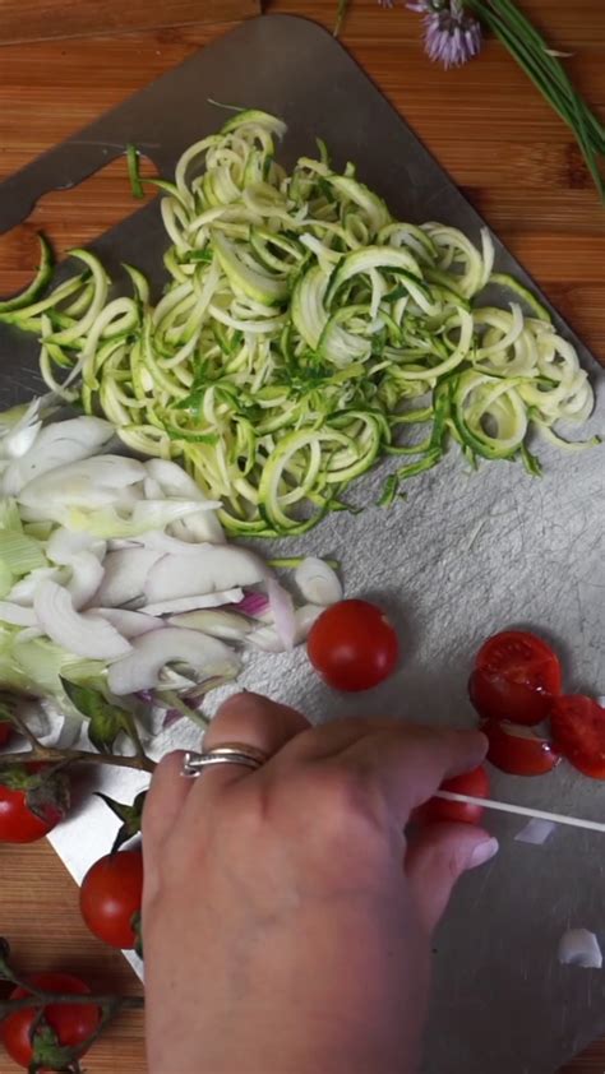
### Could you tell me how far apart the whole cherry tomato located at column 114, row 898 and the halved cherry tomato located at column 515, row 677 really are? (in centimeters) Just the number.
14.0

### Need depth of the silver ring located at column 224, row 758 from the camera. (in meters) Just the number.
0.446

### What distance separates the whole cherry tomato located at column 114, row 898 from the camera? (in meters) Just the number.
0.541

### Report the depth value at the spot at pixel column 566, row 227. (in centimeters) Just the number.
61.2

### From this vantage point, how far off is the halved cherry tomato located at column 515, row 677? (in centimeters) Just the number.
56.2

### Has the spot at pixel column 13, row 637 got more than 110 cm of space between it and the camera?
No

